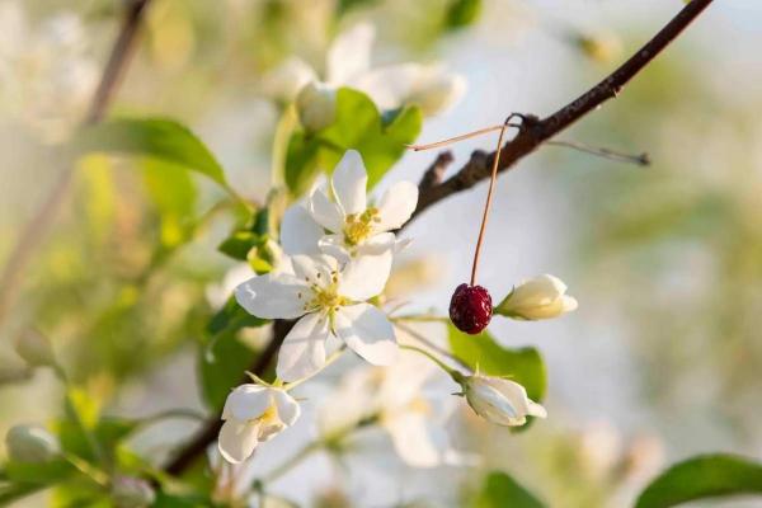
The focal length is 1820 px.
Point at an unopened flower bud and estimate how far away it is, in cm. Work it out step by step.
Pixel: (537, 300)
Edges: (494, 309), (575, 300)
Apparent span = sqrt((575 - 494)^2 + (309 - 300)^2) = 81 px
Real span: about 1.6 cm
Depth = focal length * real span / apparent span = 1820 * 1.6 / 81 = 36.0 cm
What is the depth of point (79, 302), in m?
0.552
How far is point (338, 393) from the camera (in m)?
0.465
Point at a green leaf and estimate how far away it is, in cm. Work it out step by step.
Pixel: (151, 144)
Edges: (83, 130), (221, 167)
Apparent span = sqrt((221 - 83)^2 + (167 - 130)^2) = 143 px
Real span: about 3.2 cm
Depth = focal length * real span / apparent span = 1820 * 3.2 / 143 = 40.7 cm
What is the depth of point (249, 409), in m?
0.344
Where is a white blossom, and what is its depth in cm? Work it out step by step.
Pixel: (370, 79)
Edges: (276, 69), (464, 86)
Apparent span = sqrt((464 - 276)^2 + (86 - 69)^2) = 189 px
Real span: about 4.4 cm
Depth = focal length * real span / apparent span = 1820 * 4.4 / 189 = 42.4 cm
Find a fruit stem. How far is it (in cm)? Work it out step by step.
Pixel: (488, 200)
Edges: (471, 285), (511, 114)
Apparent span = sqrt((511 - 471)^2 + (285 - 114)^2) = 176 px
Real span: about 3.4 cm
Depth = focal length * real span / apparent span = 1820 * 3.4 / 176 = 35.2 cm
